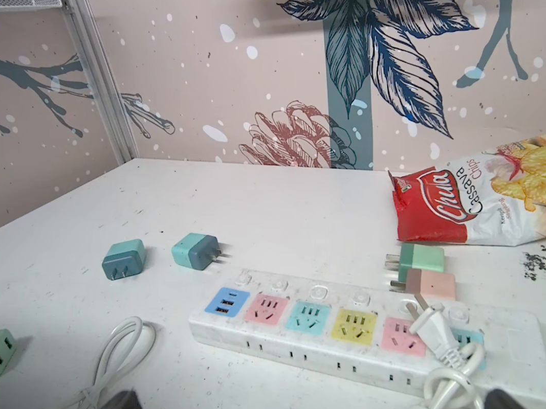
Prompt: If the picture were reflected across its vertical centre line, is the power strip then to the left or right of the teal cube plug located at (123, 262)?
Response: left

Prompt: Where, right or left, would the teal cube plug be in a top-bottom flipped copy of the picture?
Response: left

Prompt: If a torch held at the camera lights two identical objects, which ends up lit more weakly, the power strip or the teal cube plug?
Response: the teal cube plug

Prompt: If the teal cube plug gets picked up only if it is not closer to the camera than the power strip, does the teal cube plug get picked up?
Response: yes

